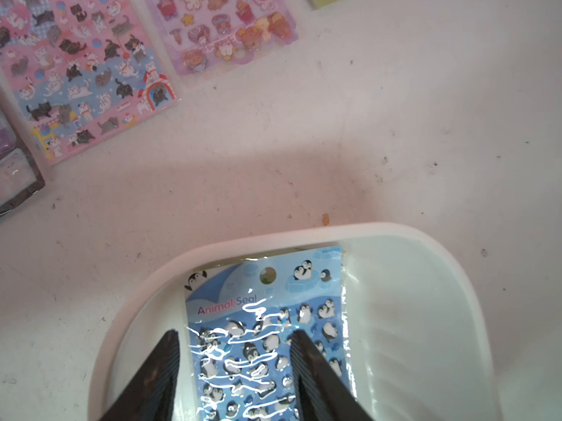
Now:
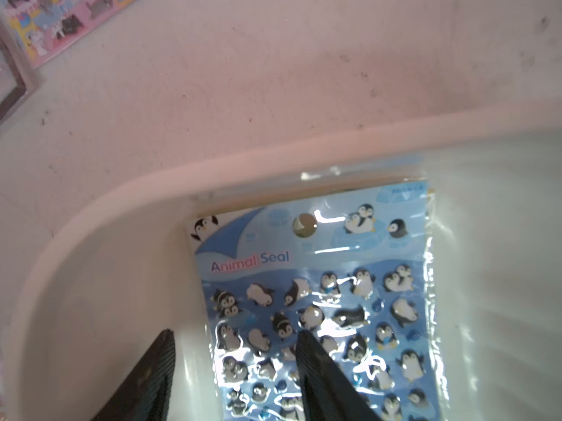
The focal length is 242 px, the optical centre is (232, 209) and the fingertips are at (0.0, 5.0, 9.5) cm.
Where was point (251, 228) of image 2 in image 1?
[230, 279]
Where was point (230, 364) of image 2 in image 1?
[208, 389]
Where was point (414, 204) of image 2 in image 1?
[335, 260]
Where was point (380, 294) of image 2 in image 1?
[315, 320]
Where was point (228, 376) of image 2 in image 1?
[207, 399]
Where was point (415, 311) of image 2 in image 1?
[336, 330]
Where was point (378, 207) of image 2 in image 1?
[314, 262]
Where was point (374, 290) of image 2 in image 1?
[311, 318]
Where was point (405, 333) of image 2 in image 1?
[330, 346]
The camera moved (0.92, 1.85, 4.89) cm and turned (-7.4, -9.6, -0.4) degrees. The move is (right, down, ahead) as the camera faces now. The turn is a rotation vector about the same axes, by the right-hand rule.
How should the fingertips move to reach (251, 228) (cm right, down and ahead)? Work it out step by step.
Match in image 1: (230, 279)
Lens distortion: small, but non-square pixels can throw off triangulation
Depth by eye ≈ 10.5 cm
Right of the camera = (x - centre x) × depth / focal length = (251 - 232) × 10.5 / 242 = 0.8 cm
Down from the camera = (y - centre y) × depth / focal length = (228 - 209) × 10.5 / 242 = 0.8 cm
From the fingertips = (right, down, depth) - fingertips = (0.8, 0.8, 10.5) - (0.0, 5.0, 9.5) = (0.8, -4.2, 1.0) cm
Between the fingers? no
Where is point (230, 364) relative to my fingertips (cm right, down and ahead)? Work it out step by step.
Match in image 1: (208, 389)
Lens distortion: small, but non-square pixels can throw off triangulation
Depth by eye ≈ 11.2 cm
Right of the camera ≈ -0.1 cm
Down from the camera ≈ 6.7 cm
From the fingertips = (right, down, depth) - fingertips = (-0.1, 6.7, 11.2) - (0.0, 5.0, 9.5) = (-0.1, 1.7, 1.7) cm
Between the fingers? no
